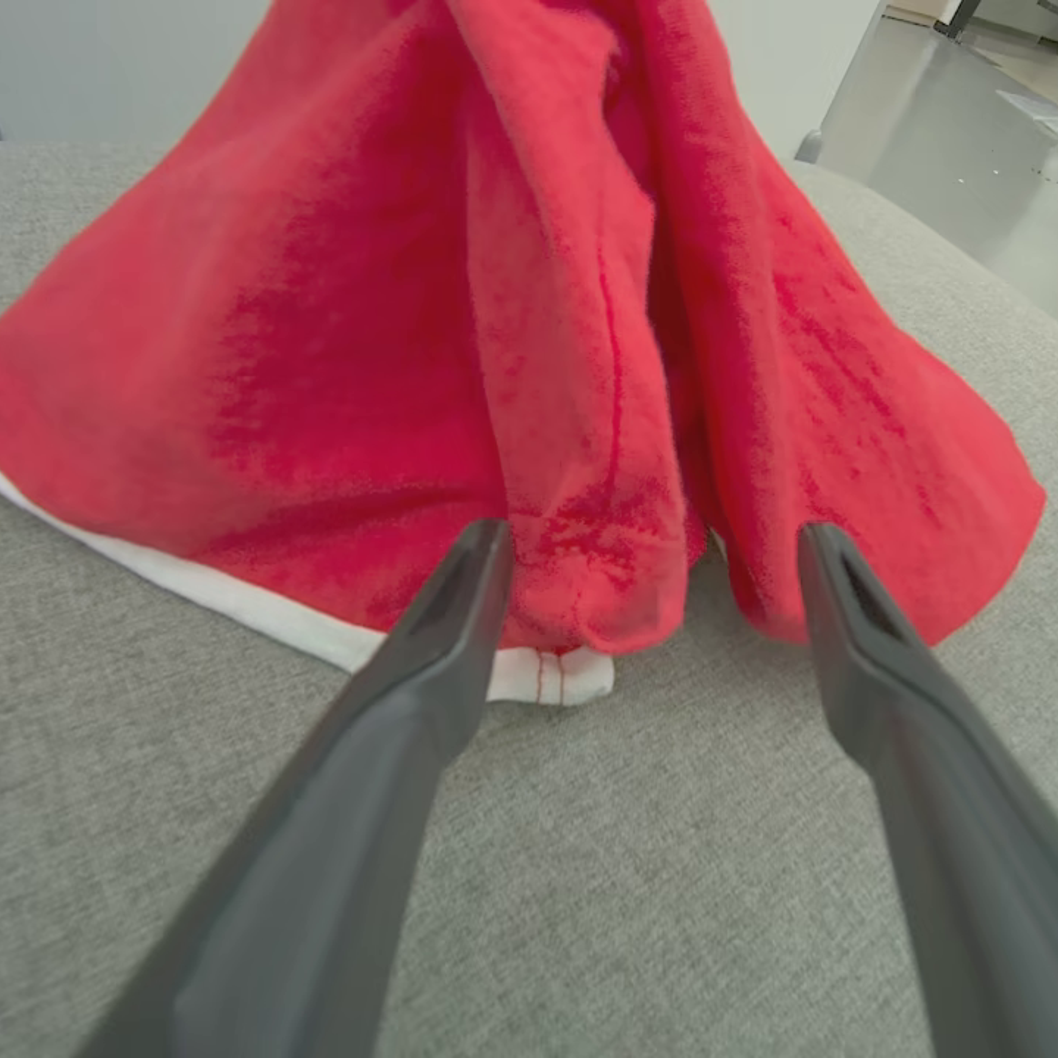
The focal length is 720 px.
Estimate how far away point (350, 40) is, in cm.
11.8
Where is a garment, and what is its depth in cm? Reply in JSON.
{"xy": [388, 259], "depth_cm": 12.4}
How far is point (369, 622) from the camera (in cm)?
15.2
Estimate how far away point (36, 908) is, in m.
0.111
